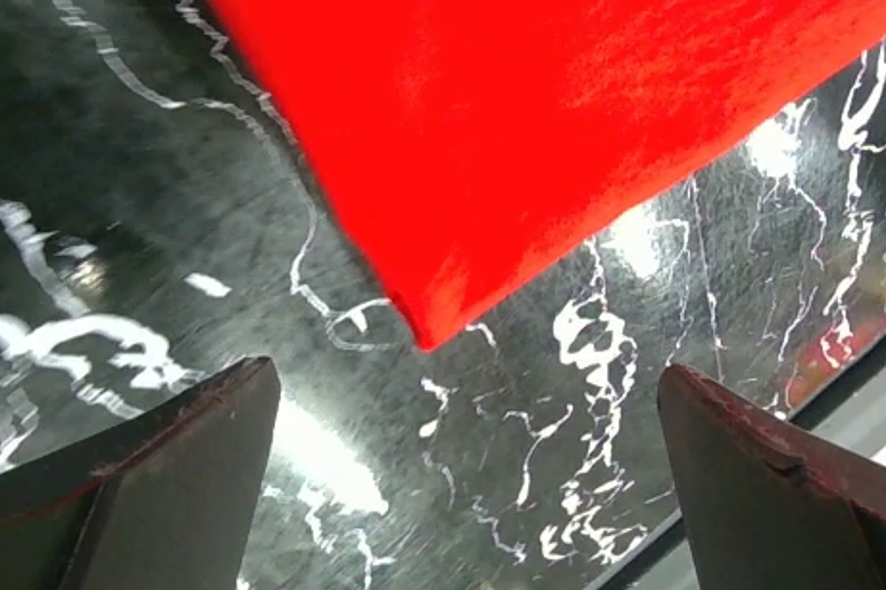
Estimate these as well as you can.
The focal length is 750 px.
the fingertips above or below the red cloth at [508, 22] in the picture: below
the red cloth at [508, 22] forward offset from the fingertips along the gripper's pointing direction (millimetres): 49
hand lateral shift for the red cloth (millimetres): right: 8
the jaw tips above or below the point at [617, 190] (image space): below
